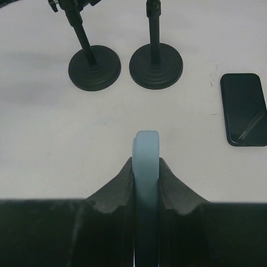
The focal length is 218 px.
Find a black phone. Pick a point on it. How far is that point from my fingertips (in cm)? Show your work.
Where the fingertips would meet: at (146, 161), depth ≈ 14.9 cm
Black phone: at (245, 108), depth ≈ 40.3 cm
Forward = object depth - fingertip depth = 40.3 - 14.9 = 25.4 cm
Right of the fingertips ≈ 18.2 cm
Down from the fingertips ≈ -6.9 cm
Distance = √(forward² + right² + down²) = √(25.4² + 18.2² + (-6.9)²) = 32.0 cm
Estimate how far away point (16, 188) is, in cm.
38.0
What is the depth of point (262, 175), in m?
0.36
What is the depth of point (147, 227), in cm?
10.5
